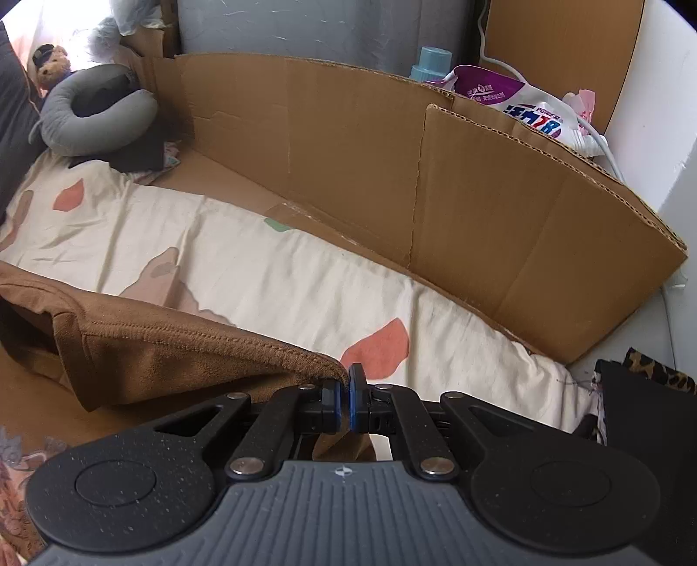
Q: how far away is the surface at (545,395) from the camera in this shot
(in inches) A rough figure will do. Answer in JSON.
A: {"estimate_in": 10}
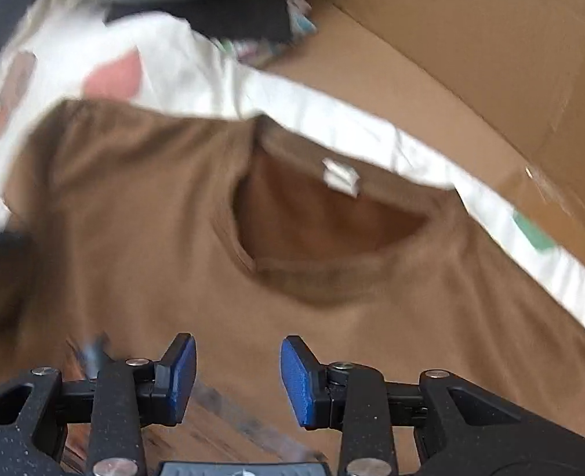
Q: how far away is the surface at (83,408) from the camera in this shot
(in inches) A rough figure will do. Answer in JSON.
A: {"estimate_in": 3}
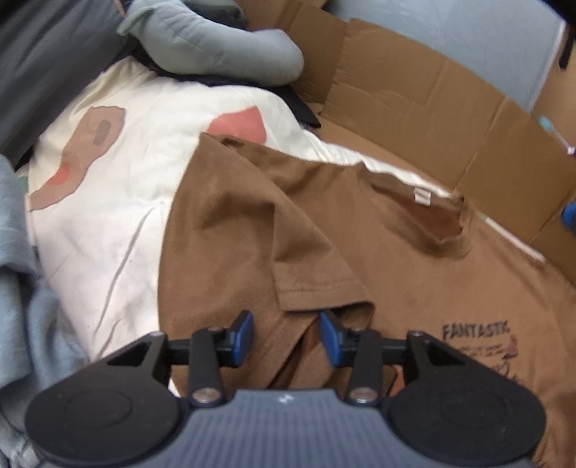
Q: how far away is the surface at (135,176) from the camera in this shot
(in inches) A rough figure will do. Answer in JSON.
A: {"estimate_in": 8}
